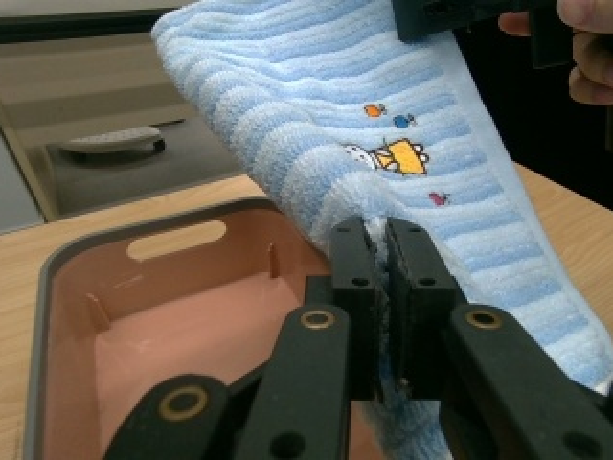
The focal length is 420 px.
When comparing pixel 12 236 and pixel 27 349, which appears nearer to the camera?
pixel 27 349

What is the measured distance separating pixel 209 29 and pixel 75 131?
1303 millimetres

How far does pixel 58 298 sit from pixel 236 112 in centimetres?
22.4

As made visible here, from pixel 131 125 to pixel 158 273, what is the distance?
1.16 m

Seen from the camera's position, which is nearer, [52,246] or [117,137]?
[52,246]

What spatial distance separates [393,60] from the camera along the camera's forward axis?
221mm

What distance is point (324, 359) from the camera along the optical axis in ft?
0.20

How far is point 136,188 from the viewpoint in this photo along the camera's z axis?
1663 millimetres

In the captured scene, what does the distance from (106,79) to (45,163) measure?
0.53 m

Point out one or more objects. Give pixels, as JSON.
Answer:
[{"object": "slot handle", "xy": [175, 238]}]

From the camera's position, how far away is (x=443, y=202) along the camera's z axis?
0.19 m

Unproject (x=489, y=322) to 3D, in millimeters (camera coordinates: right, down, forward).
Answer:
(32, 16, 69)

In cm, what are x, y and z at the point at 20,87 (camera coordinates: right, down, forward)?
(-79.5, -39.8, 119.1)

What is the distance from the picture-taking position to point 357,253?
0.300 feet

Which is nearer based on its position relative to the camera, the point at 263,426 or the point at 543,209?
the point at 263,426

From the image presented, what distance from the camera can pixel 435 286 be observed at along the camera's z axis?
0.08 metres

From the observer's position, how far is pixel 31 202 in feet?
4.39

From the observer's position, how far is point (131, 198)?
5.295 ft
